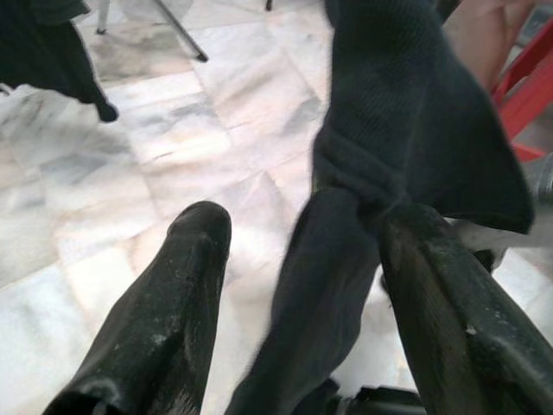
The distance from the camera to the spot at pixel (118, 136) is 1030 mm.
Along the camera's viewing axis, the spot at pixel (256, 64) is 1164 mm out.
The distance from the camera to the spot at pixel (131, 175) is 966 mm.
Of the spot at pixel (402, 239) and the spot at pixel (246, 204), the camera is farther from the spot at pixel (246, 204).
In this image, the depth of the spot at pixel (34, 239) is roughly 883 mm.
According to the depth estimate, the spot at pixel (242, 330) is 794 mm from the camera.
